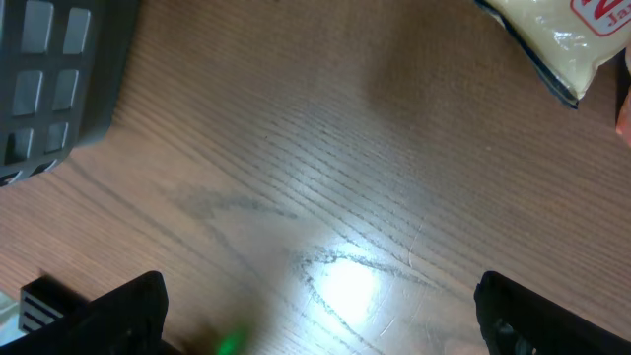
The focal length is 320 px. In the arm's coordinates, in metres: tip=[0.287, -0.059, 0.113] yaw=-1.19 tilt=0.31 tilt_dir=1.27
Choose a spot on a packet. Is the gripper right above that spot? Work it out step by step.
Packet: at (570, 34)
Spot straight below the gripper: (362, 181)
Error right in the image ≈ 0.088 m
Error up in the image ≈ 0.082 m
Image right, in the arm's axes = (cos(yaw), sin(yaw)) = (cos(-1.19), sin(-1.19)) = (0.372, -0.928)
Image up, in the arm's axes = (-sin(yaw), cos(yaw)) = (0.928, 0.372)
Move = error right × image right + error up × image up = 0.088 × (0.372, -0.928) + 0.082 × (0.928, 0.372) = (0.109, -0.051) m
New position = tip + move = (0.287, -0.059) + (0.109, -0.051) = (0.396, -0.110) m
Length of the move = √(0.109² + (-0.051)²) = 0.120 m
Lined up (within 0.02 m)? 0.120 ≥ 0.02, so no
